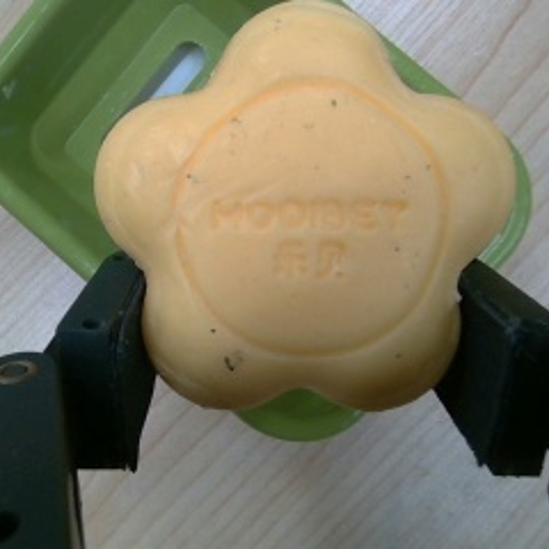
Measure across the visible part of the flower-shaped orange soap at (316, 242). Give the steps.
Actual span: about 5.6 cm
Edge pixels: (143, 106), (454, 351)
Span in pixels = sqrt((454 - 143)^2 + (351 - 106)^2) = 396 px
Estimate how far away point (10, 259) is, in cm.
16.2
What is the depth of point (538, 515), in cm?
15.1
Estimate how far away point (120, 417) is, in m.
0.07
